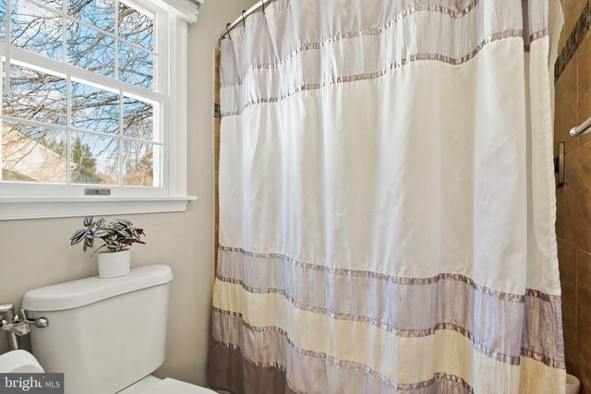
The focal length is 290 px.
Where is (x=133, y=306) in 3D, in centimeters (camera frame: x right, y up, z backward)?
(-60, -40, -106)

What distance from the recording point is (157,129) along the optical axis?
4.53 feet

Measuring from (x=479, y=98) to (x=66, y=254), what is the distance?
1480 mm

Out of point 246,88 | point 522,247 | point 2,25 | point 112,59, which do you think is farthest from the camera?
point 246,88

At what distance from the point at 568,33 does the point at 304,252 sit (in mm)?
1311

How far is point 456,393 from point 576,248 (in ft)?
2.17

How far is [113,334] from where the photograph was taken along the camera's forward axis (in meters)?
1.00

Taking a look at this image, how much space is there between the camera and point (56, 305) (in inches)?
35.0

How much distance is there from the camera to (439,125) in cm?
91

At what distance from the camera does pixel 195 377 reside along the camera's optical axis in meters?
1.50

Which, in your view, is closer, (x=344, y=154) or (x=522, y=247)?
(x=522, y=247)

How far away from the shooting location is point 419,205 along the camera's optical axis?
0.92 m

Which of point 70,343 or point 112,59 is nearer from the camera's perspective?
point 70,343

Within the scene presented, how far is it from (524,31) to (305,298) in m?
1.15

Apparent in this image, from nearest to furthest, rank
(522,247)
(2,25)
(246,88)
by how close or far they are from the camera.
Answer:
(522,247) → (2,25) → (246,88)

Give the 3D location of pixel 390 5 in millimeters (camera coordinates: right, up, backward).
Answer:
(333, 672, -1017)

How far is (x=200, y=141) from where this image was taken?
4.95ft

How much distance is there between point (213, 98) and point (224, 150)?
0.31m

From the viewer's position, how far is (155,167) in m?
1.38

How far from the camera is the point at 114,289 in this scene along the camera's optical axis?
3.30 feet

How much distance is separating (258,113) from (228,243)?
670mm

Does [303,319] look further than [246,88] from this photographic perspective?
No

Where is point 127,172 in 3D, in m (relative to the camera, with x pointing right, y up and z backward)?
(-0.75, 0.11, -1.29)
